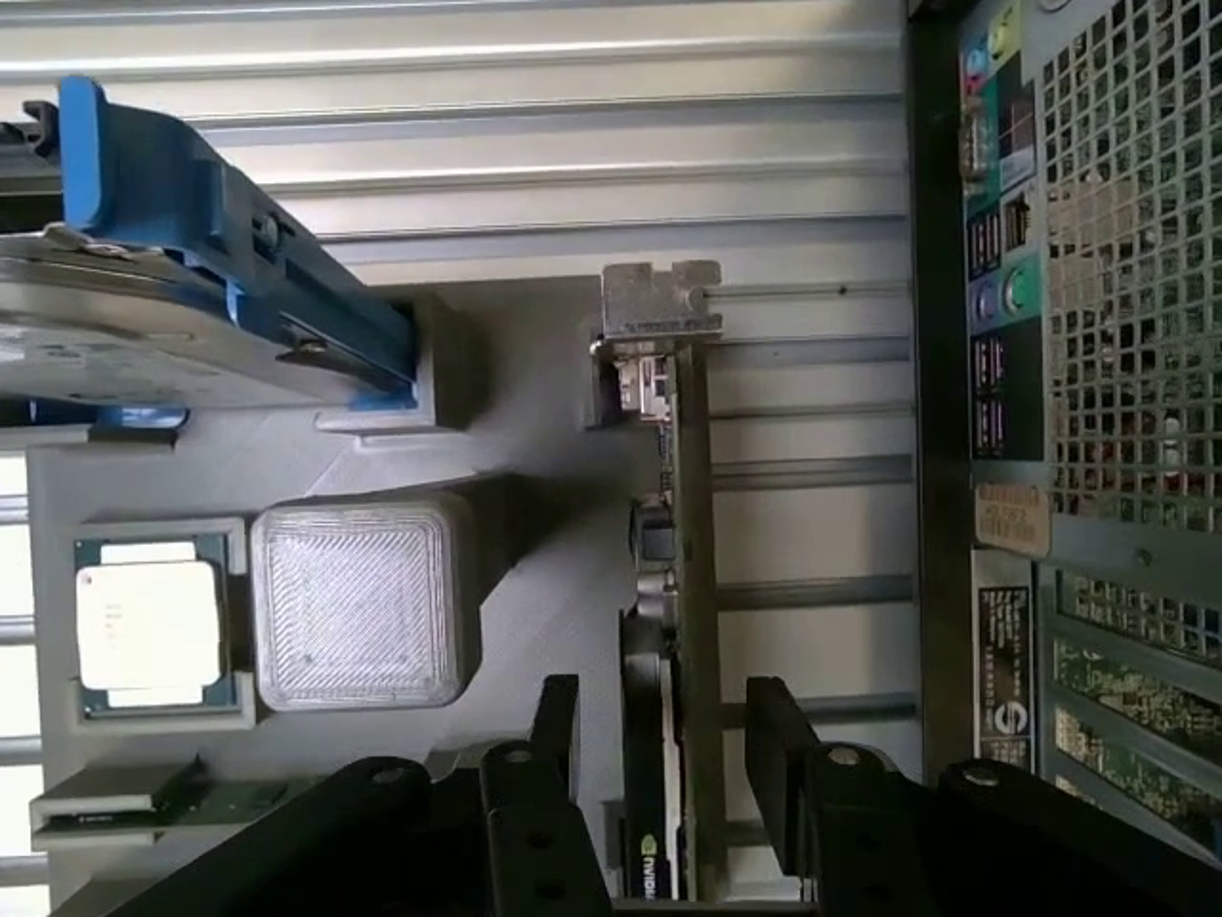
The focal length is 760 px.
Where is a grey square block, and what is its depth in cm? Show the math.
Pixel: (365, 602)
Edge pixels: (363, 495), (375, 709)
Span in the image = sqrt((375 - 363)^2 + (709 - 495)^2) = 214 px
Actual span ≈ 2.9 cm
Distance from the camera = focal length * actual span / span in the image = 760 * 2.9 / 214 = 10.3 cm
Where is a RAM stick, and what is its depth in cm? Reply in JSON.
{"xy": [214, 805], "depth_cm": 22.6}
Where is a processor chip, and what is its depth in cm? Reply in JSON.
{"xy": [151, 619], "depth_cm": 22.3}
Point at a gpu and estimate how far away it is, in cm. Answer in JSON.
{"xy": [669, 554], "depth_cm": 16.8}
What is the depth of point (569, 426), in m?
0.239
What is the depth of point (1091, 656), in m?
0.204
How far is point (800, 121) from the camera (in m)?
0.244
